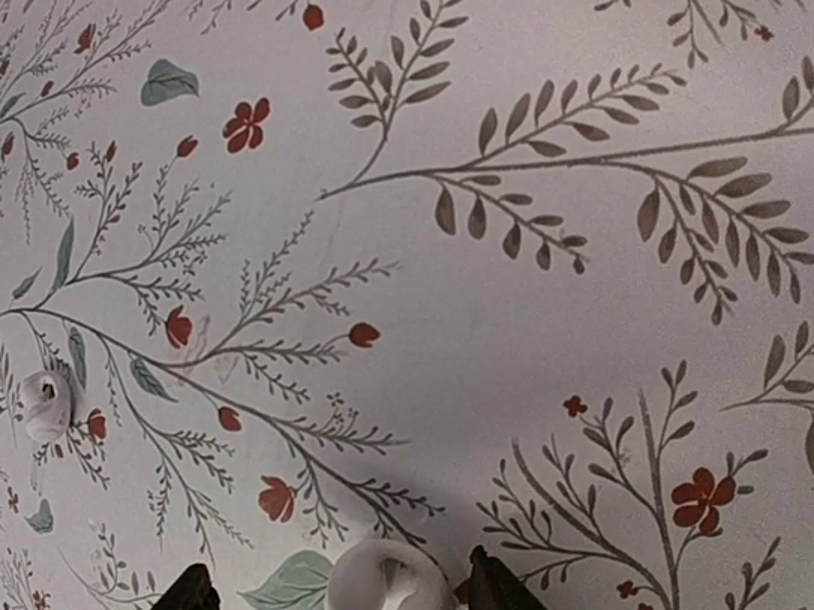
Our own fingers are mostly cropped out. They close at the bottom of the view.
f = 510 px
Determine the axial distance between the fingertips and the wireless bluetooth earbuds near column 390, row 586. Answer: approx. 0.008 meters
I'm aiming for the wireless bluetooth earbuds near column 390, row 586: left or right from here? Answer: right
